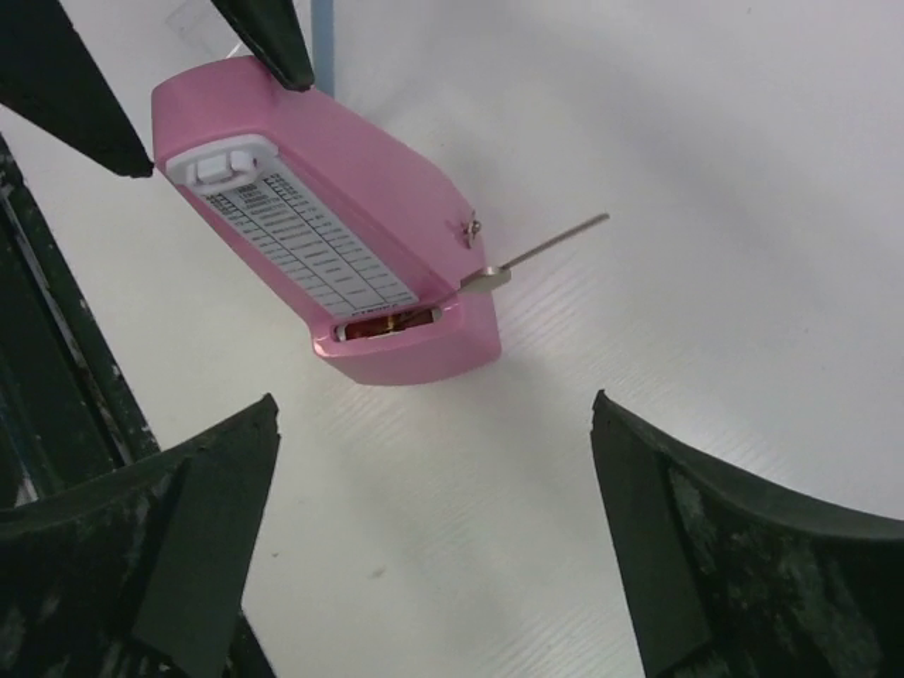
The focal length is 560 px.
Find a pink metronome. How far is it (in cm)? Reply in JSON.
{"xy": [362, 236], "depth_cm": 20.6}
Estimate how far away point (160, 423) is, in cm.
37.0
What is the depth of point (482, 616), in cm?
30.2
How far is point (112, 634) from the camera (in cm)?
7.7
